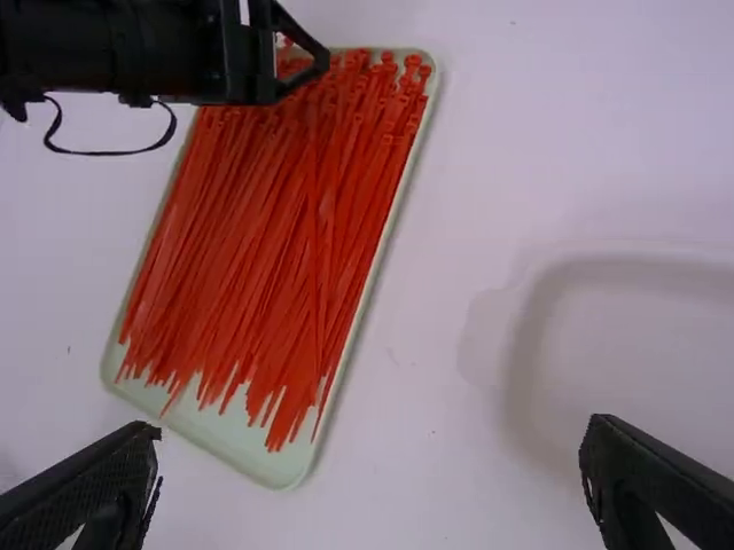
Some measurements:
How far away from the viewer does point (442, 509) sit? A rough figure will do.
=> 0.30 metres
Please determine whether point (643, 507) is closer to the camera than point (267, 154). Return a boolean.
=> True
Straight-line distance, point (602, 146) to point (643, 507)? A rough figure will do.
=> 0.29 metres
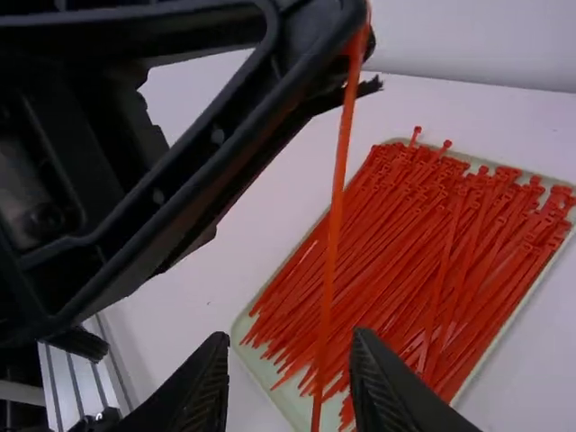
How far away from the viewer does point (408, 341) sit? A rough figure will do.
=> 0.36 metres
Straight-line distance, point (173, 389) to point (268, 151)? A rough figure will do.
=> 0.05 metres
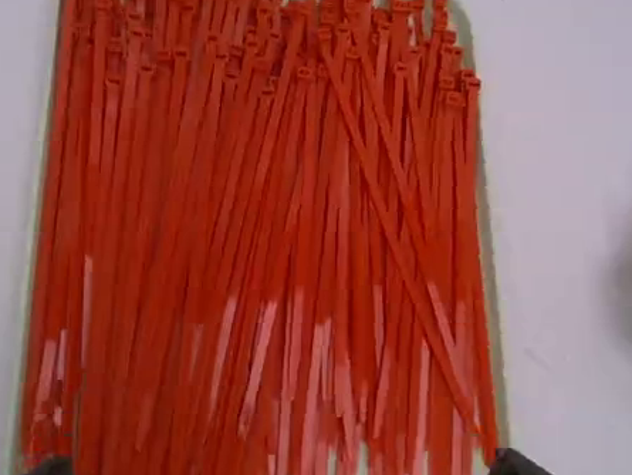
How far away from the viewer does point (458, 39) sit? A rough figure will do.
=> 0.40 metres
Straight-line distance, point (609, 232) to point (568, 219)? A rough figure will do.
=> 0.03 metres
